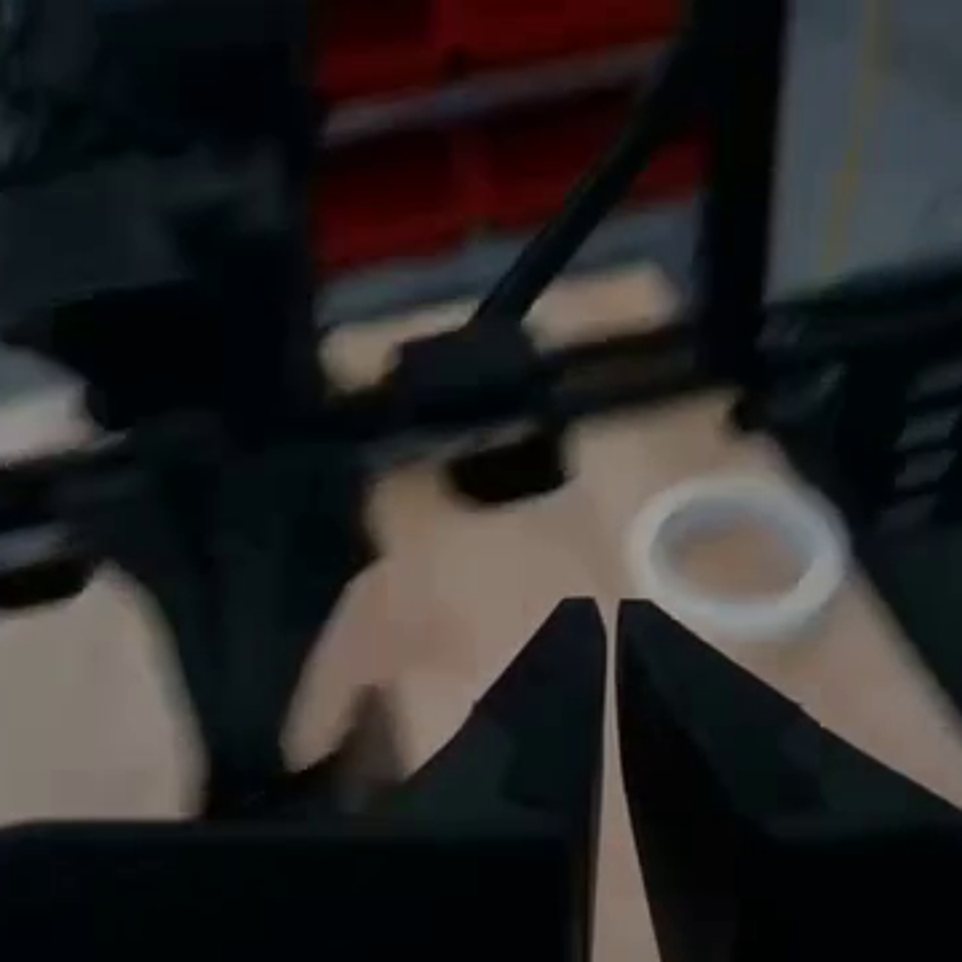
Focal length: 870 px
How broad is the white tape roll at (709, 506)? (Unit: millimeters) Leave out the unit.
116
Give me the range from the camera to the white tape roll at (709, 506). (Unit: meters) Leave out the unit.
0.507
